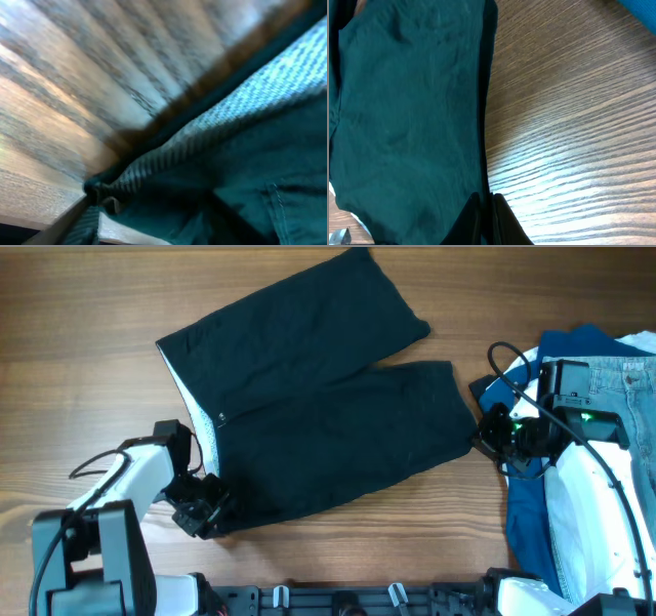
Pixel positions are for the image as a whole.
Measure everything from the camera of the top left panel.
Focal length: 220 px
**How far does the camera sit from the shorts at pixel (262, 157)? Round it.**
around 8 centimetres

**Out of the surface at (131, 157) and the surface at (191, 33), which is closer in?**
the surface at (191, 33)

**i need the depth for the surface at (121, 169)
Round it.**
around 9 centimetres

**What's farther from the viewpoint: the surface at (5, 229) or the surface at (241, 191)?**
the surface at (5, 229)

